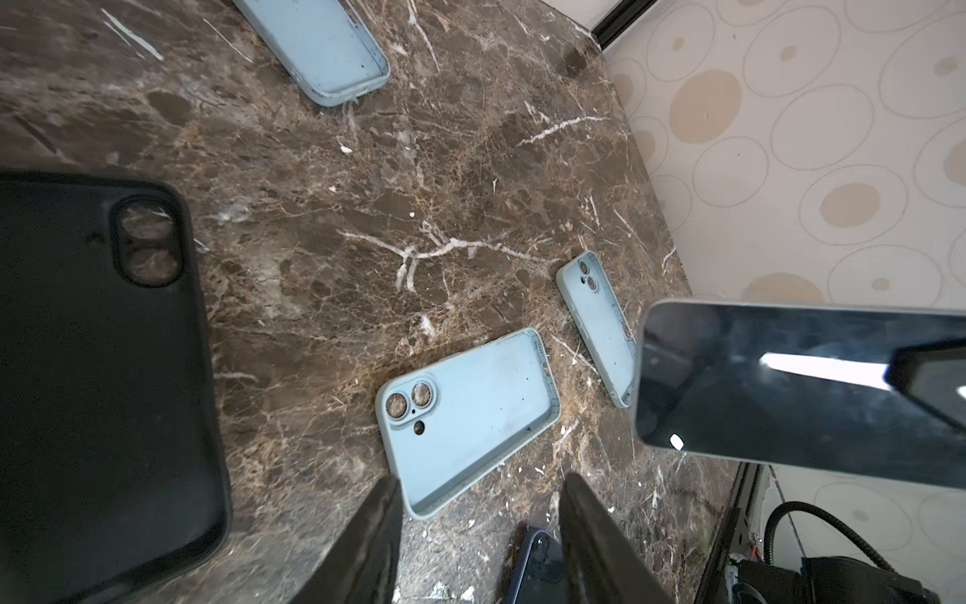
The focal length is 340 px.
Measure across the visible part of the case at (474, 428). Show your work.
Actual size ≈ 7.6 cm
Endpoints: (447, 358), (491, 469)
Apparent size = √((491 - 447)² + (469 - 358)²) = 119 px
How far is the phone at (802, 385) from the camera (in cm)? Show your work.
Actual size ≈ 6.8 cm
Endpoints: (797, 465), (807, 307)
Apparent size = √((807 - 797)² + (465 - 307)²) = 158 px
Depth = focal length × actual size / apparent size = 340 × 6.8 / 158 = 14.6 cm
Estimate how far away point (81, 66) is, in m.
0.15
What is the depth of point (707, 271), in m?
0.62
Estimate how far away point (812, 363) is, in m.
0.14
